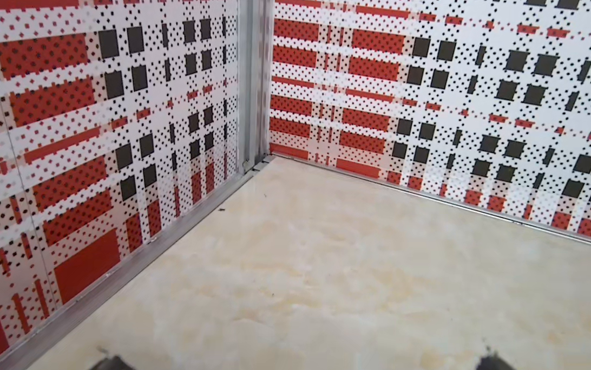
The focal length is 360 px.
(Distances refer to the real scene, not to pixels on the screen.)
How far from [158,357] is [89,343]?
5.1cm

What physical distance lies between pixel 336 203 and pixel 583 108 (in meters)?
0.307

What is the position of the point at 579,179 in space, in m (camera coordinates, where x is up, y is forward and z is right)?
(0.007, 0.456, 0.358)

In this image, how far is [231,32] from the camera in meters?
0.485

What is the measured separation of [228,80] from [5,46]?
0.937ft

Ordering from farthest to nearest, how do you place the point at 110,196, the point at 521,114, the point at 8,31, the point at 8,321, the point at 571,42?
the point at 521,114 > the point at 571,42 > the point at 110,196 > the point at 8,321 > the point at 8,31

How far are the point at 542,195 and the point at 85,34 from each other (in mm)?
546

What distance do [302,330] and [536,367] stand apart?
0.175 metres

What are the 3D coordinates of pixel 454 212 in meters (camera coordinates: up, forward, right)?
(-0.031, 0.448, 0.196)

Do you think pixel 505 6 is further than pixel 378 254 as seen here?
Yes

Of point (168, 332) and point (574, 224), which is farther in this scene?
point (574, 224)

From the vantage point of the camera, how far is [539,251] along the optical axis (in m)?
0.396

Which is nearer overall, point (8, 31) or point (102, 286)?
point (8, 31)

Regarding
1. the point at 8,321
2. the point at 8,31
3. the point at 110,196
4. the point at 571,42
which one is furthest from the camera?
the point at 571,42

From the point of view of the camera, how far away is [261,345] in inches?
10.76

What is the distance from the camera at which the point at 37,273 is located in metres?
0.315

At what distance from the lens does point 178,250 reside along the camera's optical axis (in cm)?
35.3

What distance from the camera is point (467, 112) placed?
471 millimetres

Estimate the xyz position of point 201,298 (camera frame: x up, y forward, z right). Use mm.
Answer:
(-87, 307, -78)

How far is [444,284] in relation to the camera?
0.341 m

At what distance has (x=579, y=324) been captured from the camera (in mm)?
314

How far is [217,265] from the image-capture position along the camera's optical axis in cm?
33.9

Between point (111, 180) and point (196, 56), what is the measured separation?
6.64 inches
